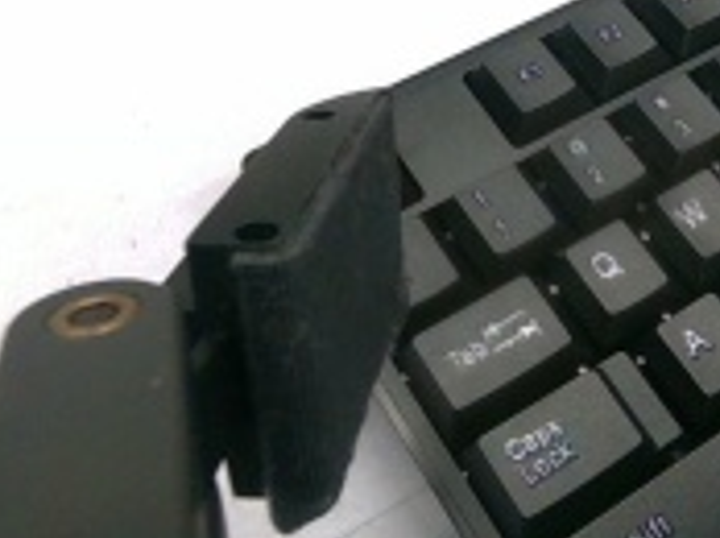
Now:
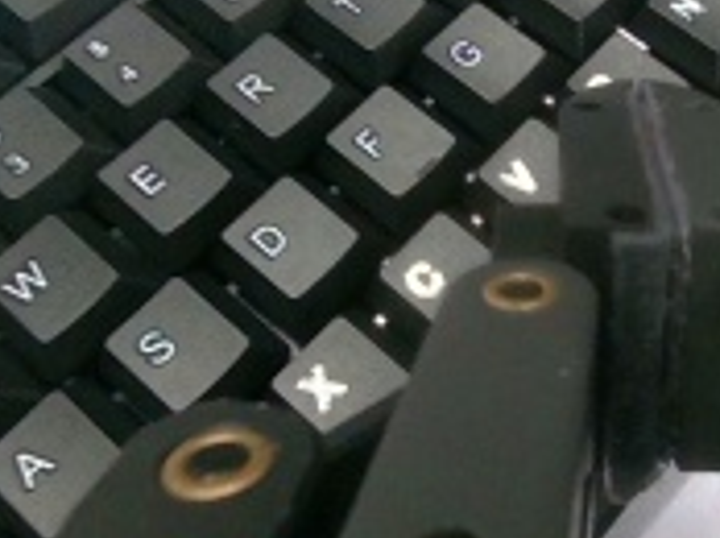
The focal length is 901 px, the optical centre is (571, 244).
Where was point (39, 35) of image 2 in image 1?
[689, 39]
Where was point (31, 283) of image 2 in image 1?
[693, 214]
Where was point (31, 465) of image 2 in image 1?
[694, 340]
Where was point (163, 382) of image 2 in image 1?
out of view
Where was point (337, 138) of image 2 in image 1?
out of view
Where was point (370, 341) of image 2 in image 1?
out of view
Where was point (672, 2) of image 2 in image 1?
out of view
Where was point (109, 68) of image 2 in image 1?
out of view
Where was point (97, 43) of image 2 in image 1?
out of view
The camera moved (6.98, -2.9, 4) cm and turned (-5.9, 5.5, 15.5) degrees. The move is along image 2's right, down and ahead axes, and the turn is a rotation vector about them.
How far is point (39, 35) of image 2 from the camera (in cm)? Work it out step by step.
In image 1: (689, 39)
Lens distortion: small
With the camera's turn undone = (689, 39) rotated by (5.9, -5.5, -15.5) degrees = (532, -72)
Disparity in x = 532 - 39 = 493 px
Pixels from centre = 532 - 571 = -39 px
Depth = (focal length × move right - pixels from centre × move ahead) / disparity = (901 × 6.98 - (-39) × 4) / 493 = (6288.98 - (-156)) / 493 = 6444.98 / 493 = 13.1 cm
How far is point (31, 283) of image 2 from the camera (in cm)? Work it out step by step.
In image 1: (693, 214)
Lens distortion: small
With the camera's turn undone = (693, 214) rotated by (5.9, -5.5, -15.5) degrees = (583, 102)
Disparity in x = 583 - 31 = 552 px
Pixels from centre = 583 - 571 = 12 px
Depth = (focal length × move right - pixels from centre × move ahead) / disparity = (901 × 6.98 - 12 × 4) / 552 = (6288.98 - 48) / 552 = 6240.98 / 552 = 11.3 cm
